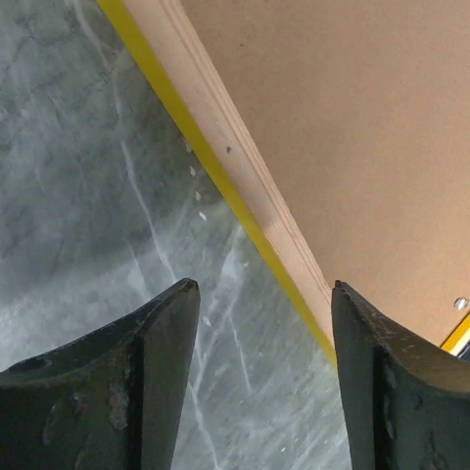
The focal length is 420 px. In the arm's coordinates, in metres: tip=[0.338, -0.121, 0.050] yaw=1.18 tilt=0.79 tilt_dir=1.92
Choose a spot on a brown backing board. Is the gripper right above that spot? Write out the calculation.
Brown backing board: pixel (393, 115)
Spot straight below the gripper: (208, 247)
Gap right in the image ≈ 0.099 m
Gap up in the image ≈ 0.051 m
Image right, in the arm's axes = (cos(yaw), sin(yaw)) = (cos(1.18), sin(1.18)) = (0.381, 0.925)
Image up, in the arm's axes = (-sin(yaw), cos(yaw)) = (-0.925, 0.381)
Move = gap right × image right + gap up × image up = 0.099 × (0.381, 0.925) + 0.051 × (-0.925, 0.381) = (-0.009, 0.111) m
Target = tip + move = (0.338, -0.121) + (-0.009, 0.111) = (0.329, -0.010) m
Length of the move = √((-0.009)² + 0.111²) = 0.111 m
Lined up (within 0.02 m)? 0.111 ≥ 0.02, so no
